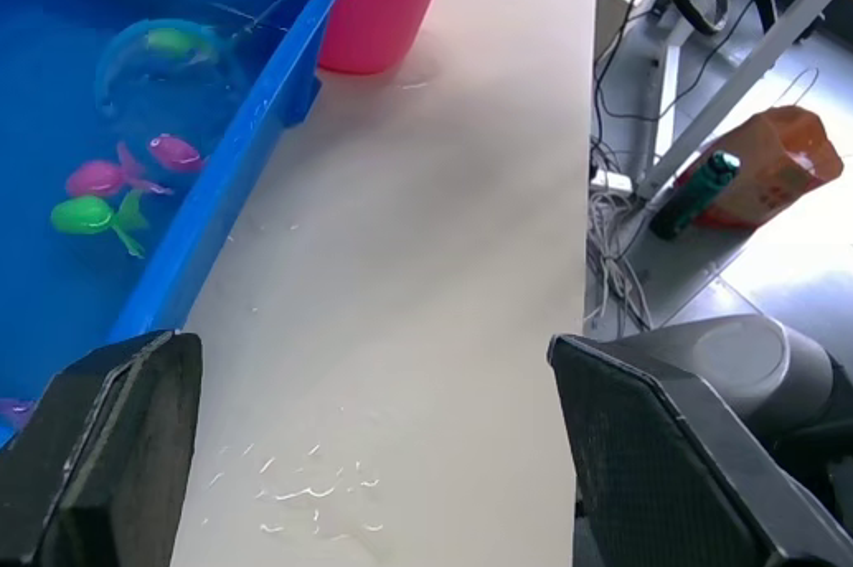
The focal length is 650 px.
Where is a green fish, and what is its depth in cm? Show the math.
Position in the image: (86, 215)
Endpoints: (67, 201), (145, 227)
Span in the image = sqrt((145 - 67)^2 + (227 - 201)^2) = 82 px
Physical span: about 3.2 cm
Distance = focal length * physical span / span in the image = 650 * 3.2 / 82 = 25.4 cm
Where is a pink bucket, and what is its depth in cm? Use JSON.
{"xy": [383, 30], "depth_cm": 36.2}
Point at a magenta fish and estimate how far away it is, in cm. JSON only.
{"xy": [170, 152], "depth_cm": 29.4}
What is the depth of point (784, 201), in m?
1.377
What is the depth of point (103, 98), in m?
0.310
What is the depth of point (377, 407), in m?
0.271
